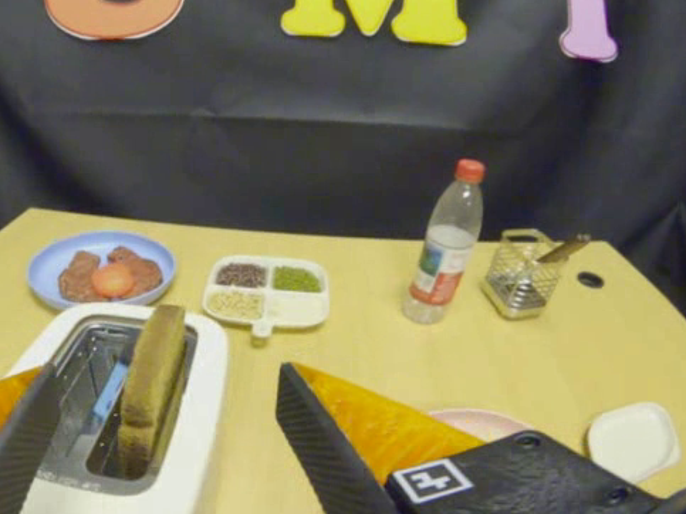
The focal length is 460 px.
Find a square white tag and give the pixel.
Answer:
(429,480)

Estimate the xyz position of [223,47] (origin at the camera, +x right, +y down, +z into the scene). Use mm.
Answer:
(-192, -420, 705)

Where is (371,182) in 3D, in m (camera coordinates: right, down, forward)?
(0.058, -0.160, 0.879)

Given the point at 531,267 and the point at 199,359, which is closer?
the point at 199,359

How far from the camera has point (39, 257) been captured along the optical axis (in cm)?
52.4

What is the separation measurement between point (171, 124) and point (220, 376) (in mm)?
658

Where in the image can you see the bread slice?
(152, 389)

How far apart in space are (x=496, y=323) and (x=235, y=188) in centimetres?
54.2

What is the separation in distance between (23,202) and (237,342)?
61.0 centimetres

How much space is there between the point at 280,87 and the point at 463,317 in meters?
0.541

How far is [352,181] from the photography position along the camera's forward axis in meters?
0.871

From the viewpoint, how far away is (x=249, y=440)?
0.380 meters

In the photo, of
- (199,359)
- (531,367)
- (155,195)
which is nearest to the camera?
(199,359)

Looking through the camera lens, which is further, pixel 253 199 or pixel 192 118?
pixel 253 199

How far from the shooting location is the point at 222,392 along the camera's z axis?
0.236 m

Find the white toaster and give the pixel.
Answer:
[118,459]

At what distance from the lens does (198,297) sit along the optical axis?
565 mm

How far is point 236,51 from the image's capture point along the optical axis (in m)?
0.714

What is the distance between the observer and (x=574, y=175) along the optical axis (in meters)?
0.958

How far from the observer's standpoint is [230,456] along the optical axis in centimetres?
35.8
